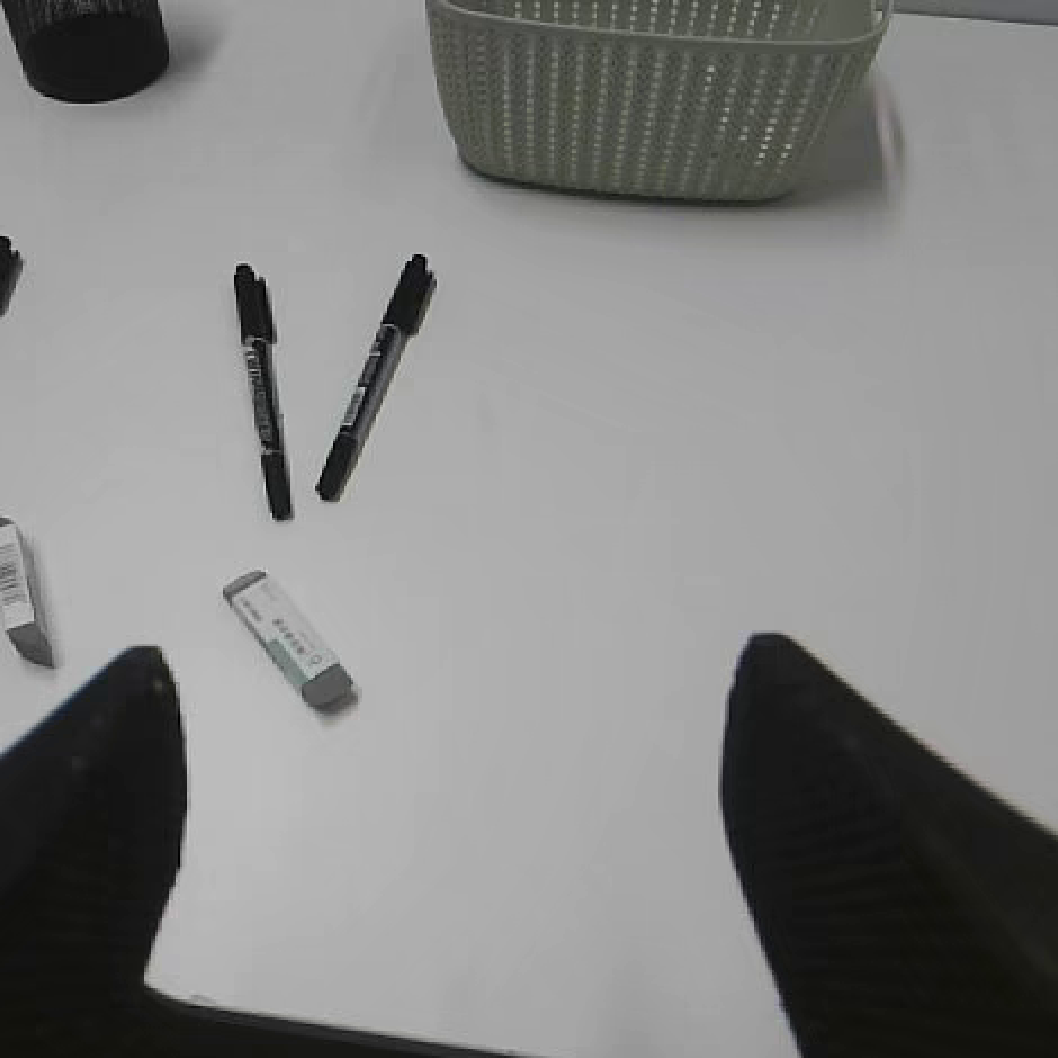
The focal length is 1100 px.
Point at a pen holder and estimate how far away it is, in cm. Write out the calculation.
Position in the image: (86, 50)
Edges: (19, 50), (167, 50)
Apparent size = 167 - 19 = 148 px
Real size ≈ 7.3 cm
Distance = focal length × real size / apparent size = 1100 × 7.3 / 148 = 54.3 cm
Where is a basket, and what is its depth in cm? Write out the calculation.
Position in the image: (660, 100)
Edges: (442, 100), (845, 100)
Apparent size = 845 - 442 = 403 px
Real size ≈ 17.6 cm
Distance = focal length × real size / apparent size = 1100 × 17.6 / 403 = 48.0 cm
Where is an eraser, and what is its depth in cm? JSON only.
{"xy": [280, 629], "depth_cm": 36.8}
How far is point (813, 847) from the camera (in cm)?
9.8
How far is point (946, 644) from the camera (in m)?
0.377
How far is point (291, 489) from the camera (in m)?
0.417
